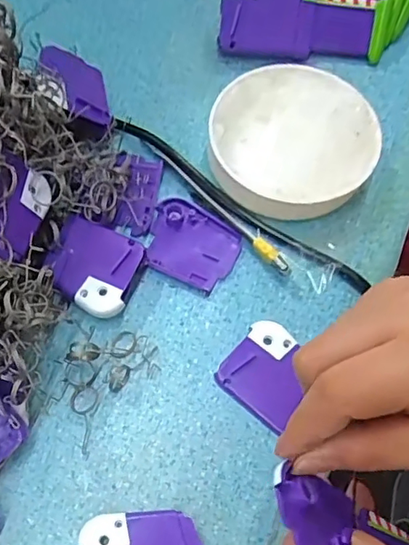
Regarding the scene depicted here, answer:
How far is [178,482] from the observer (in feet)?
0.906

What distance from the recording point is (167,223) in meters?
0.353

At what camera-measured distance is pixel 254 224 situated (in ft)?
1.165

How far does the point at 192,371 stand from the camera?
0.311 meters

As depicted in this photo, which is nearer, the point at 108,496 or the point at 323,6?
the point at 108,496

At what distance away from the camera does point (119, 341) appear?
0.313 metres

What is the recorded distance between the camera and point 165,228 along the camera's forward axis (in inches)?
13.88

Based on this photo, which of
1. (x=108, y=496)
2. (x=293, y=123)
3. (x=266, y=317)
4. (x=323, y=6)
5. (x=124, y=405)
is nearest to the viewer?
(x=108, y=496)

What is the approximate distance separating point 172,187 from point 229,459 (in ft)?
0.622

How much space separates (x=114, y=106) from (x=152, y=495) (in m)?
0.277

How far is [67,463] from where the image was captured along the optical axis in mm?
273

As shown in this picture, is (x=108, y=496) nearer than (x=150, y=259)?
Yes

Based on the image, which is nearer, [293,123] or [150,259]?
[150,259]

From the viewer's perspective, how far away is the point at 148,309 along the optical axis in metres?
0.328

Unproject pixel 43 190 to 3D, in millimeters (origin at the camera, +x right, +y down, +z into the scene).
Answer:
(-95, -47, 306)

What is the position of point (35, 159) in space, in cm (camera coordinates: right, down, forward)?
(-9.5, -6.1, 29.6)

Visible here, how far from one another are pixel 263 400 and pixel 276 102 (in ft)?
0.667

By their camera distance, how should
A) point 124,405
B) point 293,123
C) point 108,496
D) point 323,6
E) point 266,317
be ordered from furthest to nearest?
point 323,6, point 293,123, point 266,317, point 124,405, point 108,496

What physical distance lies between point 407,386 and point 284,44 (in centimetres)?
30.7

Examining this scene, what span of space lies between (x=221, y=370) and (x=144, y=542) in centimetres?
11.1

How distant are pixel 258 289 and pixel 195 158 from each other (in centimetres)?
10.5

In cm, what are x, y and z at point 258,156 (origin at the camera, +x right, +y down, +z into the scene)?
(3.2, -7.0, 37.0)

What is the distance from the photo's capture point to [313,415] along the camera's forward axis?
0.199 metres
